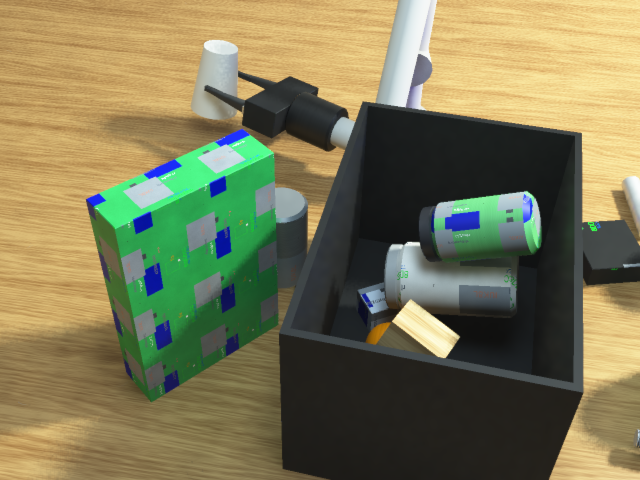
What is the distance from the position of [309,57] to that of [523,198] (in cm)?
74.9

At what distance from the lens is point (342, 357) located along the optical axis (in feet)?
2.306

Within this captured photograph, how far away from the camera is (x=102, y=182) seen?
3.931 feet

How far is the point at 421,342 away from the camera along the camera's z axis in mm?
824

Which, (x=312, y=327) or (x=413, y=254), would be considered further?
(x=413, y=254)

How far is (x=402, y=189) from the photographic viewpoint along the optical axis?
1039 mm

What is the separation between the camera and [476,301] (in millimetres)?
894

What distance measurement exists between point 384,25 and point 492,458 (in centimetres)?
103.1

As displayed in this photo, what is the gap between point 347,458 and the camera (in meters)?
0.808

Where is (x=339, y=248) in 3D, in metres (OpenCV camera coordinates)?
(0.023, 0.010, 0.934)

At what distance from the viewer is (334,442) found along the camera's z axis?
794 millimetres

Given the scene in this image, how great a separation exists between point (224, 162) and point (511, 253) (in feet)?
1.024

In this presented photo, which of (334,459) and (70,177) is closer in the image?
(334,459)

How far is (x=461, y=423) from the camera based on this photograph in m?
0.726

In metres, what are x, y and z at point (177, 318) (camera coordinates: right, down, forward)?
(-0.153, 0.084, 0.858)

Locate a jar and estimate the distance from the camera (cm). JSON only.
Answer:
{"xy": [480, 228], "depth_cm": 83.4}

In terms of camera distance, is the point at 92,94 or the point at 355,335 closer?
the point at 355,335

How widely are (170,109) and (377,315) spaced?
0.582 m
